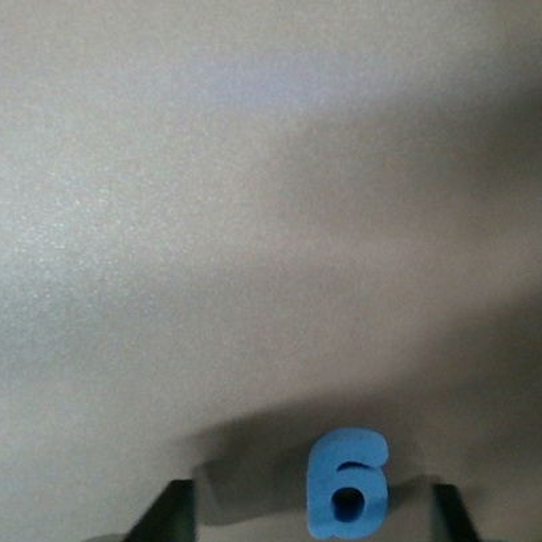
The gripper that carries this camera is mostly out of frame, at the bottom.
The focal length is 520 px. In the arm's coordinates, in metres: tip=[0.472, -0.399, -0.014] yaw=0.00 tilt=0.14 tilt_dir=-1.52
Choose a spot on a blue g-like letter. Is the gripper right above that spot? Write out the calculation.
Blue g-like letter: pixel (345, 483)
Going straight down, the gripper lands at: (312, 517)
Gap right in the picture: about 0.011 m
Gap up in the picture: about 0.021 m
Picture right, in the arm's axes = (cos(yaw), sin(yaw)) = (cos(0.00), sin(0.00)) = (1.000, 0.000)
Picture up, in the arm's axes = (-sin(yaw), cos(yaw)) = (0.000, 1.000)
Move = gap right * picture right + gap up * picture up = 0.011 * (1.000, 0.000) + 0.021 * (0.000, 1.000) = (0.011, 0.021) m
Goal = tip + move = (0.472, -0.399) + (0.011, 0.021) = (0.483, -0.378) m
Length of the move = sqrt(0.011^2 + 0.021^2) = 0.024 m
Lined up (within 0.02 m)? 0.024 >= 0.02, so no
